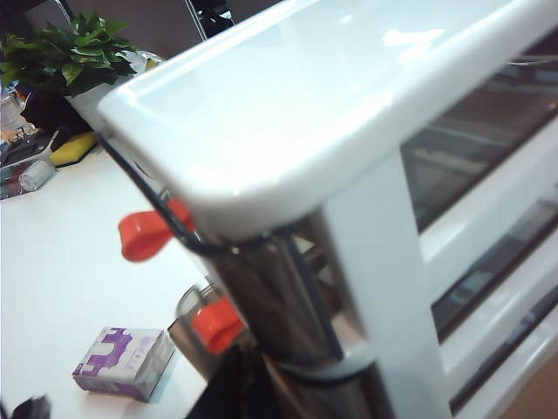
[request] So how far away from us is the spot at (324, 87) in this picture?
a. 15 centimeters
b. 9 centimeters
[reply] b. 9 centimeters
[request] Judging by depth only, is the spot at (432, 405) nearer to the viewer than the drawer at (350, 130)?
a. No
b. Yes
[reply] a. No
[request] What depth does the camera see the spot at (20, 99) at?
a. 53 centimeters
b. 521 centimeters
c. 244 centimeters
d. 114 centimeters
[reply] d. 114 centimeters
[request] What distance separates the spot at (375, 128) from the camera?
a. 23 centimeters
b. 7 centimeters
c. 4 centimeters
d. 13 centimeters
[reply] b. 7 centimeters
